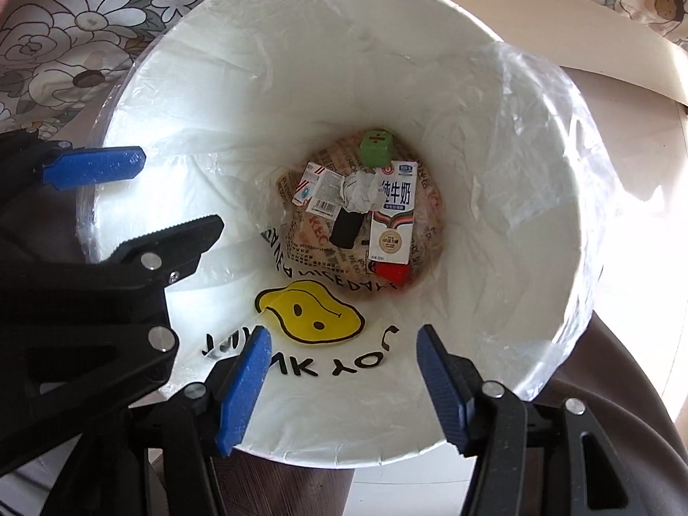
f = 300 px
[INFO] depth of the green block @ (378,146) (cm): 31
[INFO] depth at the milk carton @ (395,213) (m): 0.34
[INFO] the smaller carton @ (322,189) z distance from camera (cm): 33
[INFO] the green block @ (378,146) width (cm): 4
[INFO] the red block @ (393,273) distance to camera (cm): 35
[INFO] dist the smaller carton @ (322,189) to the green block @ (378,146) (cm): 8
